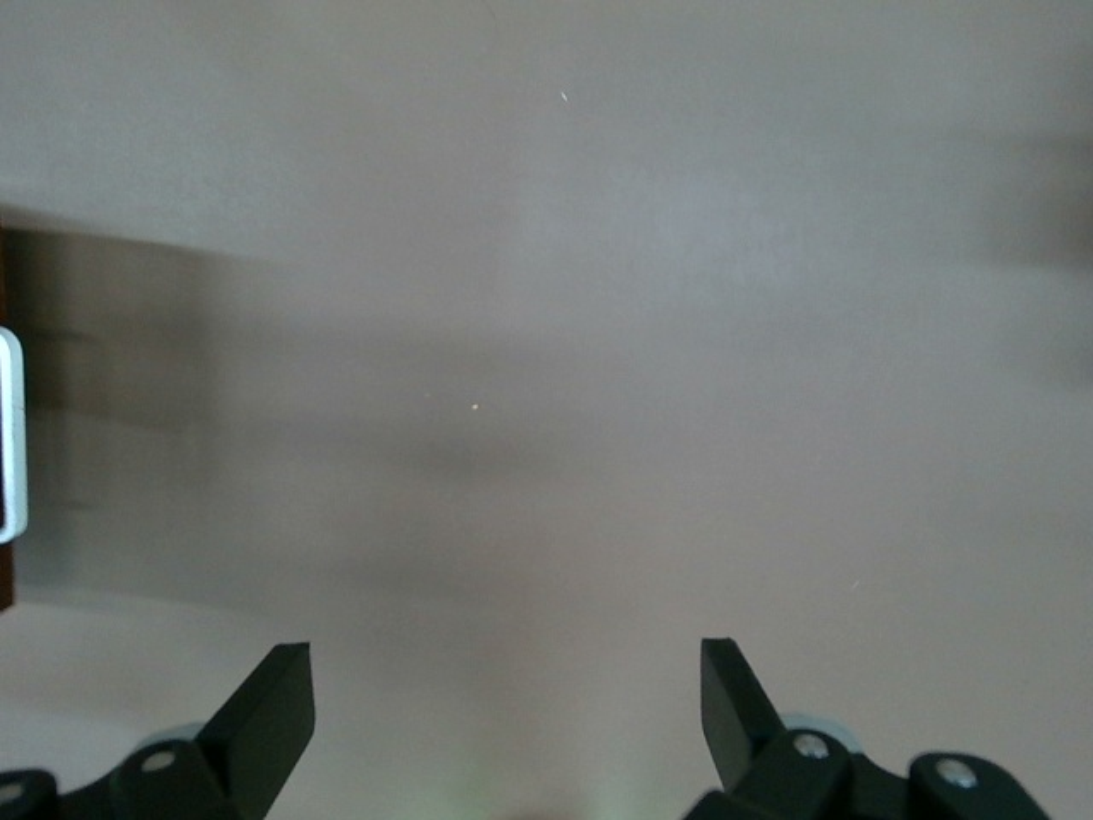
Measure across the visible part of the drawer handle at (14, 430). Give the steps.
Actual size ≈ 15.7 cm
Endpoints: (14, 333), (14, 538)
Size in the image = 538 − 333 = 205 px
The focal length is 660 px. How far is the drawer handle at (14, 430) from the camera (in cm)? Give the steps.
Distance = focal length × actual size / size in the image = 660 × 15.7 / 205 = 50.5 cm
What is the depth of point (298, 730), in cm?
14.2
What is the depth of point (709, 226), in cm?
55.7
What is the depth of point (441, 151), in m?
0.560
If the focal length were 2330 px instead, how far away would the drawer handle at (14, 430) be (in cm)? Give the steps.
Distance = focal length × actual size / size in the image = 2330 × 15.7 / 205 = 178.4 cm
